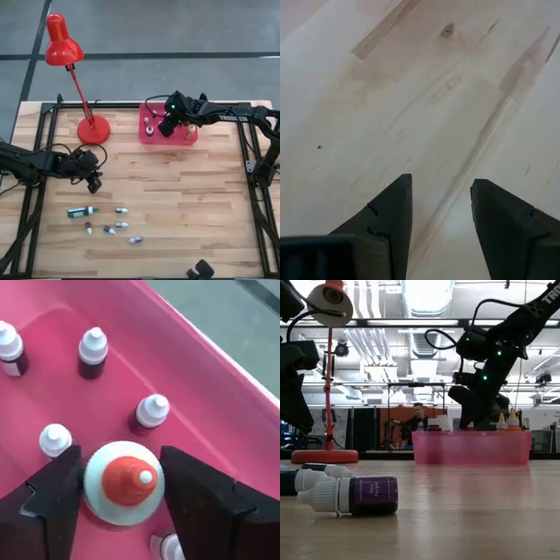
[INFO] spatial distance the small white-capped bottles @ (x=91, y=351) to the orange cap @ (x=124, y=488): 10.2cm
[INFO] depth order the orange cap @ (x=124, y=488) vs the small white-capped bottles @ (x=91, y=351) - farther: The small white-capped bottles
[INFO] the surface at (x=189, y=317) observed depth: 128.4cm
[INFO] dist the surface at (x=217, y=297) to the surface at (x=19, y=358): 136.1cm
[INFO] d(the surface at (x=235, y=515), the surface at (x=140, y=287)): 14.0cm
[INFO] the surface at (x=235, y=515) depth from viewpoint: 6.6cm
